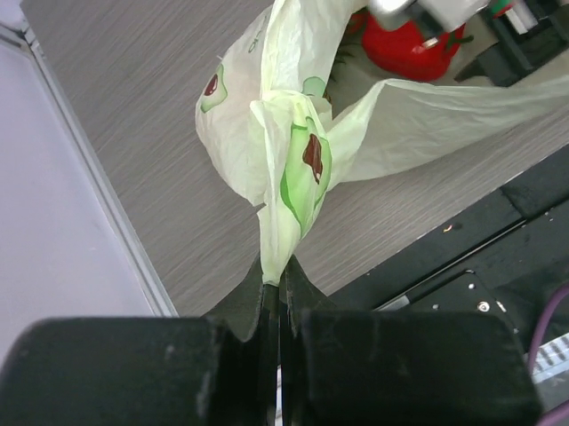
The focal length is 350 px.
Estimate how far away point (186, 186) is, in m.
0.468
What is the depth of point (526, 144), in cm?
33.4
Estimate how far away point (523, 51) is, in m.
0.164
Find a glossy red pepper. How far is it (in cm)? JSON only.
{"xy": [396, 51], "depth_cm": 32.9}
